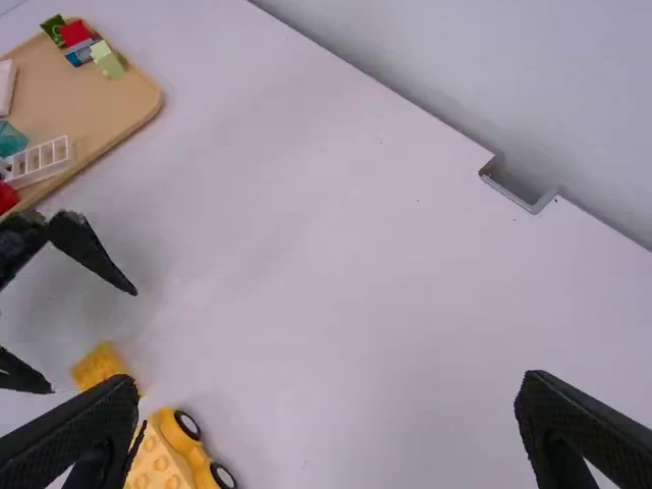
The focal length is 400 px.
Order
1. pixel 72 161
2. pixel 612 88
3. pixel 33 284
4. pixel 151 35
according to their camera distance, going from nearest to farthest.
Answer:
pixel 612 88 < pixel 33 284 < pixel 72 161 < pixel 151 35

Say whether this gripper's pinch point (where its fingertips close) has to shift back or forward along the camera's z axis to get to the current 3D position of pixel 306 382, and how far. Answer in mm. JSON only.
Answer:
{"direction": "forward", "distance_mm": 221}

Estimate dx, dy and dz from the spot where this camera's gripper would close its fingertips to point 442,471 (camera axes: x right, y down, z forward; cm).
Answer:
(8.0, 12.0, 18.2)

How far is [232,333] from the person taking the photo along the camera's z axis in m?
0.341

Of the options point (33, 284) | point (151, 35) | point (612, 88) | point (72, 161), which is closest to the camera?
point (612, 88)

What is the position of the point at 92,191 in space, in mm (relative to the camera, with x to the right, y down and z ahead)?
(-256, -64, 432)

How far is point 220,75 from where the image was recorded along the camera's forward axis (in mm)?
485

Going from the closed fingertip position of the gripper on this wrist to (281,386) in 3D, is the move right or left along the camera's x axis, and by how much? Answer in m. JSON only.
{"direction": "left", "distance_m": 0.037}

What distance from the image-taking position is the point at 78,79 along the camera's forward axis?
51.5cm

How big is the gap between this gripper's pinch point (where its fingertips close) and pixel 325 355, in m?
0.234

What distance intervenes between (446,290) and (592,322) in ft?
0.365

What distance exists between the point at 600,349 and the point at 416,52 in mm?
320

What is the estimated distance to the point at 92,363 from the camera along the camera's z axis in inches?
12.88

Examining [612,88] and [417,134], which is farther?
[417,134]

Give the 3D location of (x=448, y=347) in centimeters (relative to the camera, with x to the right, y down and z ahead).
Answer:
(9.5, 7.7, 31.2)

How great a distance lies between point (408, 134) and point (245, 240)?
0.196 m

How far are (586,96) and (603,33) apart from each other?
4.8cm

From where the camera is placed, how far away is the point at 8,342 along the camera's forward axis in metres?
0.367

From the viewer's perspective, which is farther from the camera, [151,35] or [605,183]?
[151,35]

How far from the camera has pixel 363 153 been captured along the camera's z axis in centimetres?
40.6

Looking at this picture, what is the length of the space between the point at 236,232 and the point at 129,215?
122 millimetres

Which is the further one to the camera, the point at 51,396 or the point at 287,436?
the point at 51,396

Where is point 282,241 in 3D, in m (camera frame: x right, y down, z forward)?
(-0.042, -0.007, 0.373)

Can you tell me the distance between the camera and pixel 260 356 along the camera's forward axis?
330mm

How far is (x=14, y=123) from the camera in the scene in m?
0.495

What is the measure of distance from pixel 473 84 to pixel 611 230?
0.180 meters

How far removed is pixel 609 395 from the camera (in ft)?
0.927
